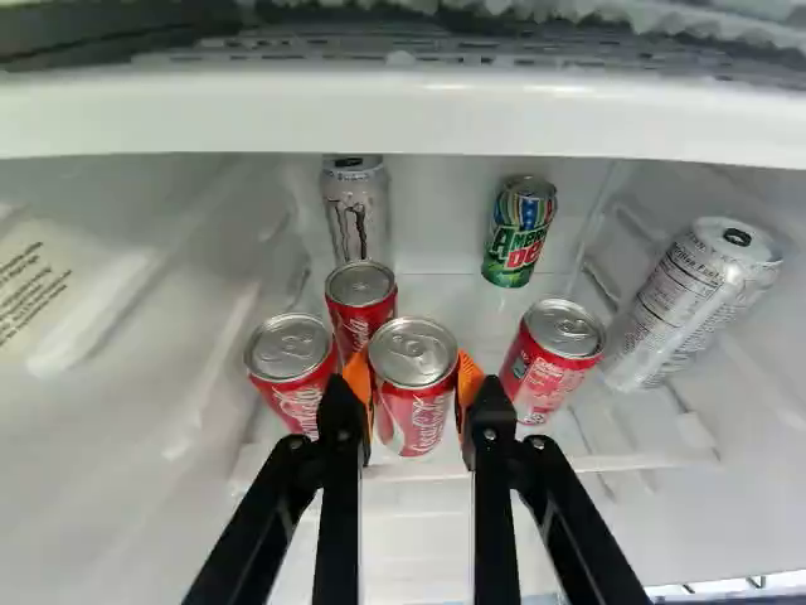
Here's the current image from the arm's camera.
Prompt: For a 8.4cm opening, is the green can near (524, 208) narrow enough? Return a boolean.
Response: true

